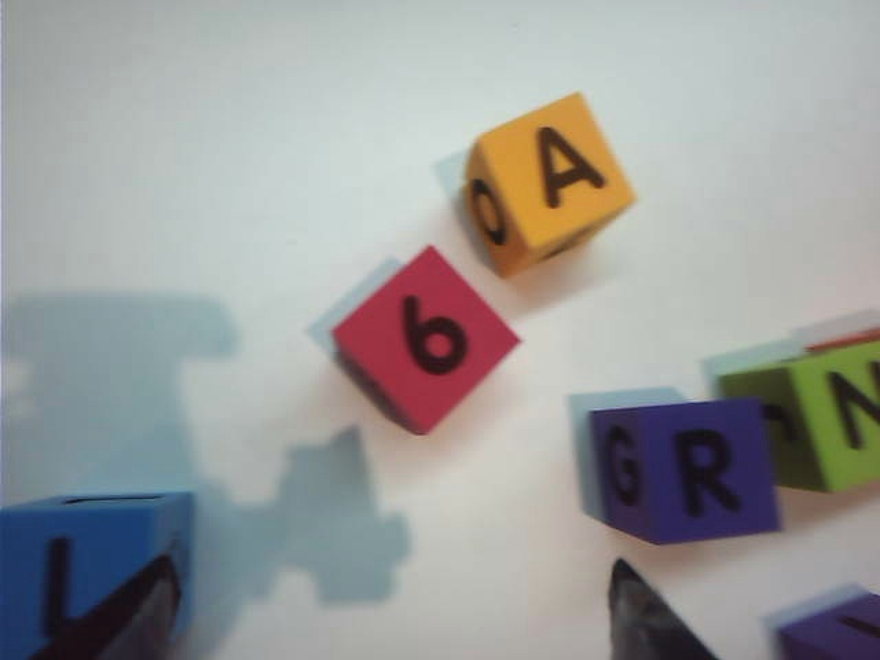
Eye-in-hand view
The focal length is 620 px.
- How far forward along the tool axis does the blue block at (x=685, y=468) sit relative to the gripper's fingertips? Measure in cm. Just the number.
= 11.5
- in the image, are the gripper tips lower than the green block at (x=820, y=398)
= yes
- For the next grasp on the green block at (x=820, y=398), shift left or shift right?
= right
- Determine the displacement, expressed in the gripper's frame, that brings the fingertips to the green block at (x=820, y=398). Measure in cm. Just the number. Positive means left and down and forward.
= [-15.2, 6.3, 14.0]
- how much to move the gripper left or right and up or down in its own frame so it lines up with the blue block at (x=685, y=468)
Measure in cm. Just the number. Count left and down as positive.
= [-9.5, 7.8]
